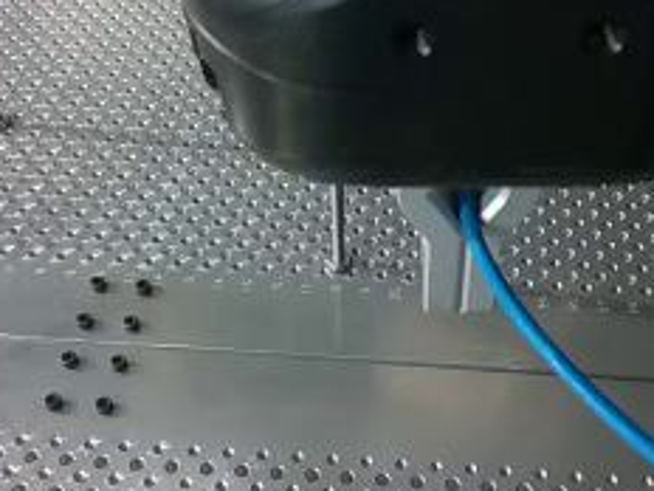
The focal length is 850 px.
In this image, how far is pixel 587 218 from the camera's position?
2.019 ft

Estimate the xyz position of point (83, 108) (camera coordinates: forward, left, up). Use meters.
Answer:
(0.712, 0.197, 0.111)

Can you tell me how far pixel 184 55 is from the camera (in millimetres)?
756

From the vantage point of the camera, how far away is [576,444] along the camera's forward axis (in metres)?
0.497

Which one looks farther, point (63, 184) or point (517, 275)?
point (63, 184)

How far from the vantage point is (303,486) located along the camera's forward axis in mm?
486

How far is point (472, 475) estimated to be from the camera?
48.6 centimetres

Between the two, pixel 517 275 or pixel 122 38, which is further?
pixel 122 38

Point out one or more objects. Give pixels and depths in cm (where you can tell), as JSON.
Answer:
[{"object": "blue cable", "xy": [599, 396]}, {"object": "smooth metal strip", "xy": [348, 354], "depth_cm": 54.4}]

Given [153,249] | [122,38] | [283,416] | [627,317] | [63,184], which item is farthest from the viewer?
[122,38]

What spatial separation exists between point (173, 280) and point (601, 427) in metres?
0.293

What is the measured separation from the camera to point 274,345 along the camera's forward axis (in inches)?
21.65

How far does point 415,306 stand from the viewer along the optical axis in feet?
1.860

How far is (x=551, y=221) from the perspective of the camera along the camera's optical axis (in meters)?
0.616

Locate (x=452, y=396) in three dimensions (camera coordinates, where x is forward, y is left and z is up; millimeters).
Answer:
(522, -77, -93)

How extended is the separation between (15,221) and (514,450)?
0.382 m

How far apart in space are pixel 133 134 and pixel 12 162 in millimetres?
91

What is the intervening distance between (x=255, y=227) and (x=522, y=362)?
0.213 m
